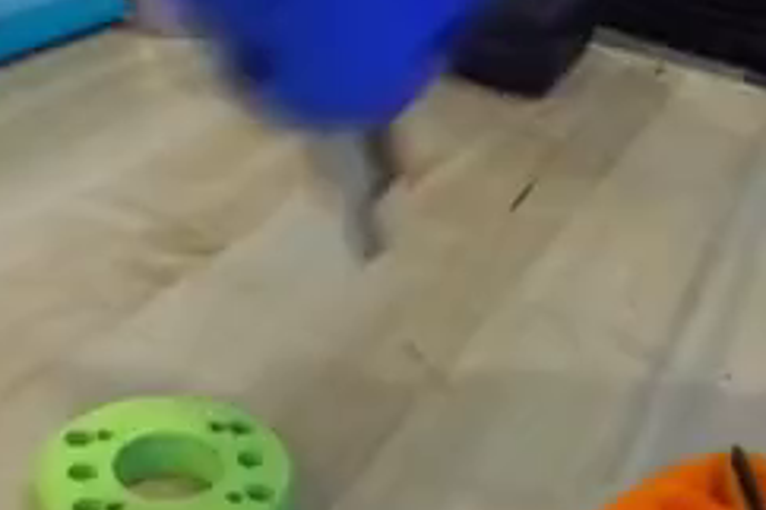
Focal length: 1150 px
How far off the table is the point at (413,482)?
0.0 cm.

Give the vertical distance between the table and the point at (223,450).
2.1 cm.

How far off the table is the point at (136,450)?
1.7 cm.

